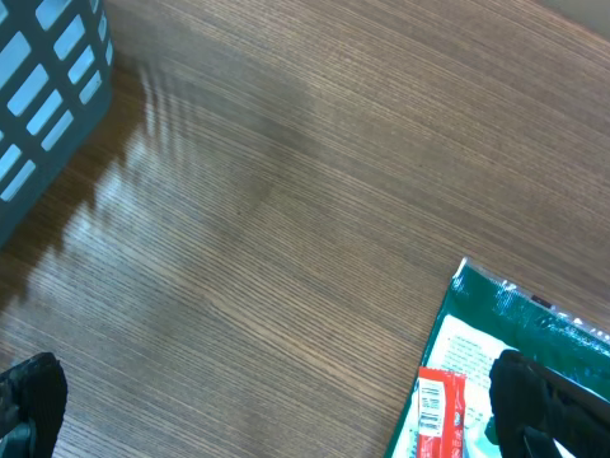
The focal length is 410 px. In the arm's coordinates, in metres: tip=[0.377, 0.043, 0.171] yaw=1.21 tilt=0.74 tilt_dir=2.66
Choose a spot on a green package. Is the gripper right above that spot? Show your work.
Green package: at (496, 318)
Going straight down, the gripper lands at: (249, 358)
Error right in the image ~ 0.175 m
Error up in the image ~ 0.027 m
Image right, in the arm's axes = (cos(yaw), sin(yaw)) = (cos(1.21), sin(1.21)) = (0.353, 0.936)
Image up, in the arm's axes = (-sin(yaw), cos(yaw)) = (-0.936, 0.353)
Move = error right * image right + error up * image up = 0.175 * (0.353, 0.936) + 0.027 * (-0.936, 0.353) = (0.037, 0.173) m
Target = tip + move = (0.377, 0.043) + (0.037, 0.173) = (0.414, 0.216) m
Length of the move = sqrt(0.037**2 + 0.173**2) = 0.177 m
Lined up (within 0.02 m)? 0.177 >= 0.02, so no
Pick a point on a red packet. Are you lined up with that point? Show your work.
Red packet: at (441, 401)
Going straight down, the gripper lands at: (249, 358)
Error right in the image ~ 0.129 m
Error up in the image ~ -0.027 m
Image right, in the arm's axes = (cos(yaw), sin(yaw)) = (cos(1.21), sin(1.21)) = (0.353, 0.936)
Image up, in the arm's axes = (-sin(yaw), cos(yaw)) = (-0.936, 0.353)
Move = error right * image right + error up * image up = 0.129 * (0.353, 0.936) + (-0.027) * (-0.936, 0.353) = (0.071, 0.111) m
Target = tip + move = (0.377, 0.043) + (0.071, 0.111) = (0.448, 0.154) m
Length of the move = sqrt(0.071**2 + 0.111**2) = 0.132 m
Lined up (within 0.02 m)? 0.132 >= 0.02, so no
